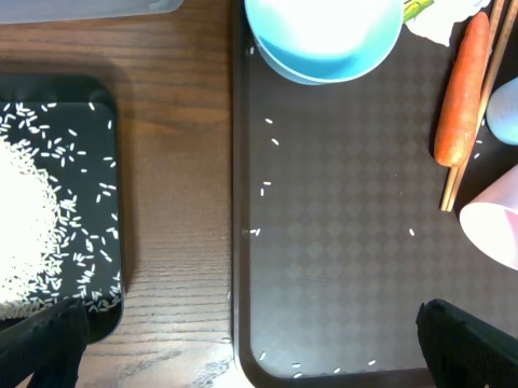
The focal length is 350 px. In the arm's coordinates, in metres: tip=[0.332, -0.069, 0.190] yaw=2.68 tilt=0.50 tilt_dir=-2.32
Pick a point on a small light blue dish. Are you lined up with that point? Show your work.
Small light blue dish: at (326, 39)
Going straight down, the gripper lands at: (218, 240)
Offset right in the image ≈ 0.088 m
Offset up in the image ≈ 0.169 m
Image right, in the arm's axes = (cos(yaw), sin(yaw)) = (cos(2.68), sin(2.68)) = (-0.895, 0.445)
Image up, in the arm's axes = (-sin(yaw), cos(yaw)) = (-0.445, -0.895)
Move = offset right × image right + offset up × image up = 0.088 × (-0.895, 0.445) + 0.169 × (-0.445, -0.895) = (-0.154, -0.112) m
Goal = tip + move = (0.332, -0.069) + (-0.154, -0.112) = (0.178, -0.181) m
Distance to move = √((-0.154)² + (-0.112)²) = 0.190 m
Lined up (within 0.02 m)? 0.190 ≥ 0.02, so no
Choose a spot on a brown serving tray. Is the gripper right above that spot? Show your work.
Brown serving tray: at (338, 274)
Going straight down, the gripper lands at: (218, 240)
Offset right in the image ≈ 0.103 m
Offset up in the image ≈ -0.030 m
Image right, in the arm's axes = (cos(yaw), sin(yaw)) = (cos(2.68), sin(2.68)) = (-0.895, 0.445)
Image up, in the arm's axes = (-sin(yaw), cos(yaw)) = (-0.445, -0.895)
Move = offset right × image right + offset up × image up = 0.103 × (-0.895, 0.445) + (-0.030) × (-0.445, -0.895) = (-0.079, 0.073) m
Goal = tip + move = (0.332, -0.069) + (-0.079, 0.073) = (0.253, 0.004) m
Distance to move = √((-0.079)² + 0.073²) = 0.108 m
Lined up (within 0.02 m)? 0.108 ≥ 0.02, so no
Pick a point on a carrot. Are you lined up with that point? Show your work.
Carrot: at (455, 133)
Going straight down, the gripper lands at: (218, 240)
Offset right in the image ≈ 0.193 m
Offset up in the image ≈ 0.089 m
Image right, in the arm's axes = (cos(yaw), sin(yaw)) = (cos(2.68), sin(2.68)) = (-0.895, 0.445)
Image up, in the arm's axes = (-sin(yaw), cos(yaw)) = (-0.445, -0.895)
Move = offset right × image right + offset up × image up = 0.193 × (-0.895, 0.445) + 0.089 × (-0.445, -0.895) = (-0.212, 0.006) m
Goal = tip + move = (0.332, -0.069) + (-0.212, 0.006) = (0.120, -0.063) m
Distance to move = √((-0.212)² + 0.006²) = 0.212 m
Lined up (within 0.02 m)? 0.212 ≥ 0.02, so no
